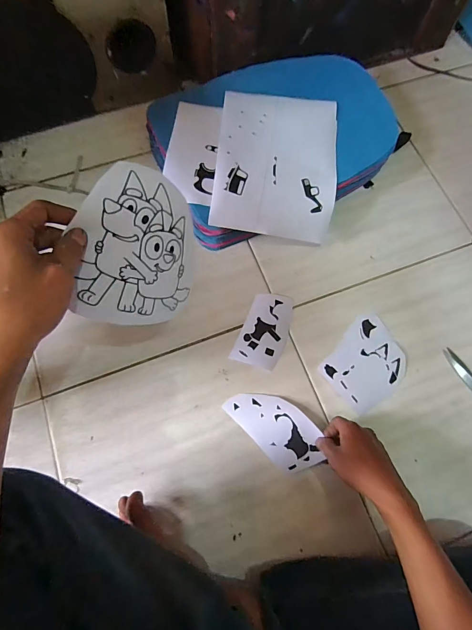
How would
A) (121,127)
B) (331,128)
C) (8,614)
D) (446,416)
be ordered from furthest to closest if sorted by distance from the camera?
(121,127)
(331,128)
(446,416)
(8,614)

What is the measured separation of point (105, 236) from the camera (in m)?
0.333

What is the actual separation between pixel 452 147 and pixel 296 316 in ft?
1.646

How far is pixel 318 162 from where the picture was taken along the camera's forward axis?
2.016ft

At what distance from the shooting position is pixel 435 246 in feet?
2.077

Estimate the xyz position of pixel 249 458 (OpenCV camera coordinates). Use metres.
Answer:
(0.020, 0.214, 0.524)

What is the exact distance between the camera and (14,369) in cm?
25.2

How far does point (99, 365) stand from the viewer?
1.828ft

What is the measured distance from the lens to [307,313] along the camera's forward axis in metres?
0.597

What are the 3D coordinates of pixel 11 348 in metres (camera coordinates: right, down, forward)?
(-0.157, 0.023, 0.246)

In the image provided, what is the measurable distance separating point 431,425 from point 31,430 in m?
0.610

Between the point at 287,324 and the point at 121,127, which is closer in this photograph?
the point at 287,324

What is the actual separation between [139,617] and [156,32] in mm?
831

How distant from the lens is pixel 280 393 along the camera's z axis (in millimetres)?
555

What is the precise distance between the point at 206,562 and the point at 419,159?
0.798 m

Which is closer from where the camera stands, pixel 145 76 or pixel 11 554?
pixel 11 554

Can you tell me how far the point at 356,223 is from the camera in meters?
0.653

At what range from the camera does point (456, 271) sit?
616 mm

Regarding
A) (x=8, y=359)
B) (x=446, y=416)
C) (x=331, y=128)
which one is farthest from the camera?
(x=331, y=128)

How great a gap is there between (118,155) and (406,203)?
56.4 centimetres

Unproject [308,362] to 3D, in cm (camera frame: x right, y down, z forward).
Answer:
(11.7, 7.6, 56.9)

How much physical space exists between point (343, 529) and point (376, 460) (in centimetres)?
14.3
